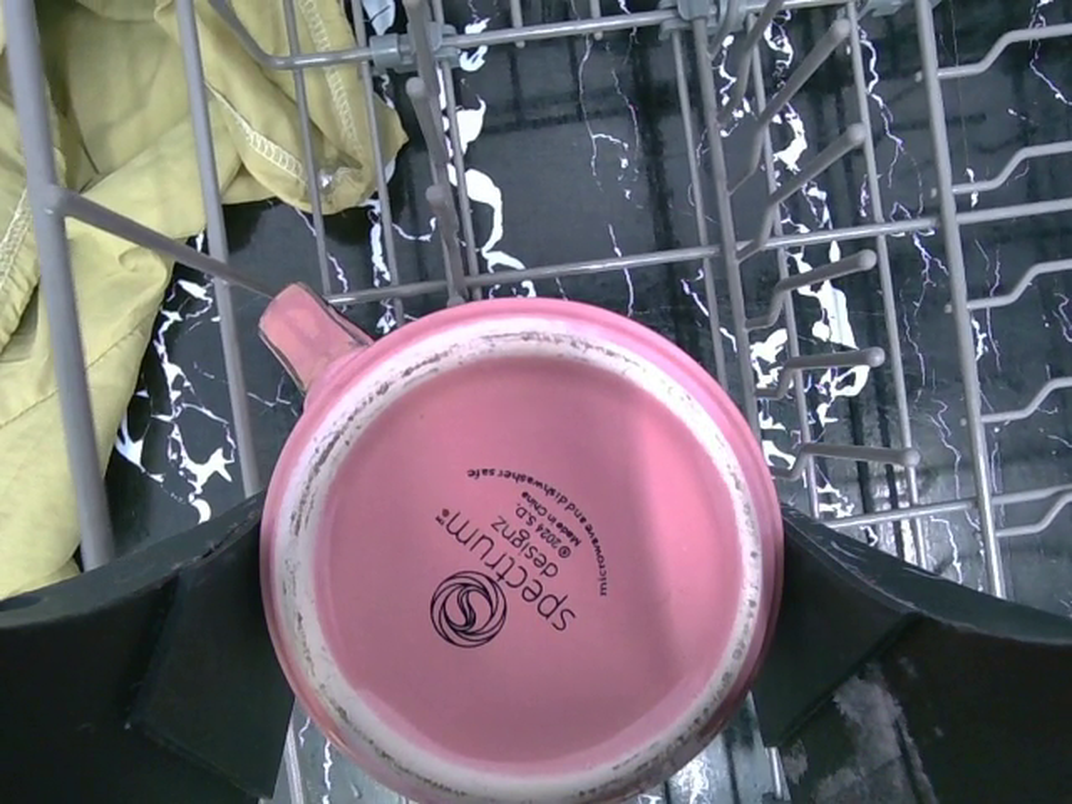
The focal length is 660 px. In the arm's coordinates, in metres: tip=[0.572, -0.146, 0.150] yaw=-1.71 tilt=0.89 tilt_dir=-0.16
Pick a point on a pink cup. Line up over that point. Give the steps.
Pink cup: pixel (523, 536)
Going straight down, the gripper lands at: (530, 492)
Offset right in the image: about -0.002 m
Offset up in the image: about -0.003 m
Image right, in the arm's axes = (cos(yaw), sin(yaw)) = (cos(-1.71), sin(-1.71)) = (-0.139, -0.990)
Image up, in the arm's axes = (-sin(yaw), cos(yaw)) = (0.990, -0.139)
Move = offset right * image right + offset up * image up = -0.002 * (-0.139, -0.990) + (-0.003) * (0.990, -0.139) = (-0.003, 0.002) m
Target = tip + move = (0.572, -0.146) + (-0.003, 0.002) = (0.569, -0.144) m
Length of the move = sqrt((-0.003)^2 + 0.002^2) = 0.004 m
Lined up already (within 0.02 m)? 0.004 < 0.02, so yes
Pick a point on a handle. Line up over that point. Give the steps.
Handle: pixel (307, 335)
Going straight down, the gripper lands at: (530, 492)
Offset right in the image: about -0.048 m
Offset up in the image: about 0.035 m
Image right, in the arm's axes = (cos(yaw), sin(yaw)) = (cos(-1.71), sin(-1.71)) = (-0.139, -0.990)
Image up, in the arm's axes = (-sin(yaw), cos(yaw)) = (0.990, -0.139)
Move = offset right * image right + offset up * image up = -0.048 * (-0.139, -0.990) + 0.035 * (0.990, -0.139) = (0.041, 0.043) m
Target = tip + move = (0.572, -0.146) + (0.041, 0.043) = (0.613, -0.103) m
Length of the move = sqrt(0.041^2 + 0.043^2) = 0.059 m
Lined up already (within 0.02 m)? 0.059 >= 0.02, so no
